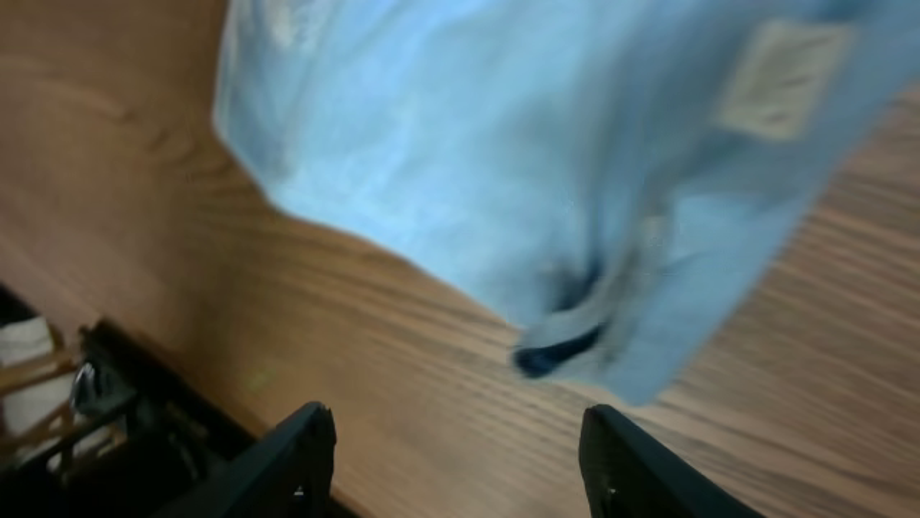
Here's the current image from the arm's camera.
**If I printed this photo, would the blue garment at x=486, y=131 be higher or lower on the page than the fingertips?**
The blue garment at x=486, y=131 is higher in the photo.

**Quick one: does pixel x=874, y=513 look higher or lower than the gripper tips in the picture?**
In the picture, pixel x=874, y=513 appears lower than the gripper tips.

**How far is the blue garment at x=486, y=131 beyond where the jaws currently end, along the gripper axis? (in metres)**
Along the tool axis, the blue garment at x=486, y=131 sits beyond the tool tip by 0.122 m.

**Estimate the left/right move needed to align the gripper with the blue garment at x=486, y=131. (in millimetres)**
In the left-right direction, the blue garment at x=486, y=131 is displaced from the claw by 12 mm to the right.

